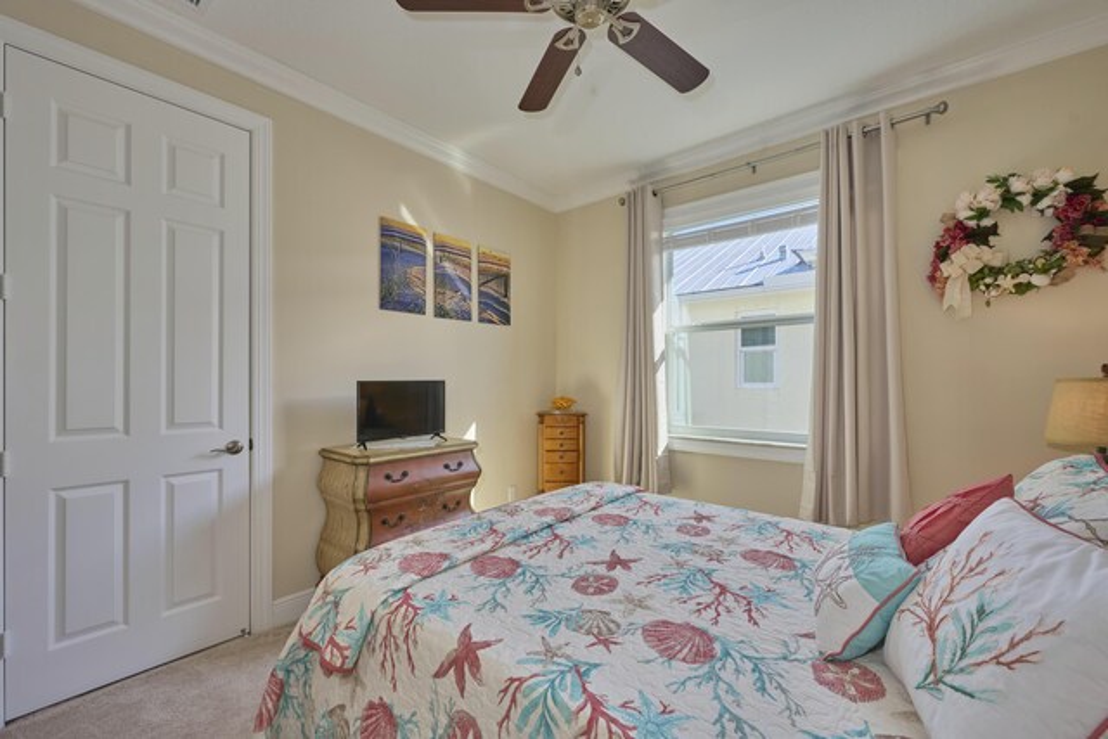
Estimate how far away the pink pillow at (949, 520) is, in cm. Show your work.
Opposite edges: (903, 551), (1010, 474)
Real size ~ 31.1 cm
Size in the image = sqrt((1010 - 903)**2 + (551 - 474)**2) = 132 px
Focal length ~ 480 px
Distance = focal length * real size / size in the image = 480 * 31.1 / 132 = 113.1 cm
